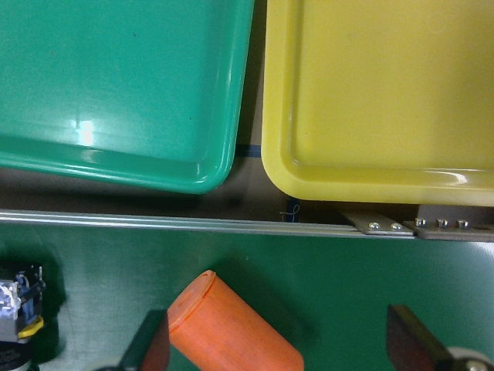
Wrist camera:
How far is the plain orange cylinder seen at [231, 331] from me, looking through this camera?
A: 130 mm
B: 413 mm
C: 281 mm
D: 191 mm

D

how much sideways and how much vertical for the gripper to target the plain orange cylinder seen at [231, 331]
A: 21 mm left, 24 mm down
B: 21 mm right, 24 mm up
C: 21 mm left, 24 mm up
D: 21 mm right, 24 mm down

A

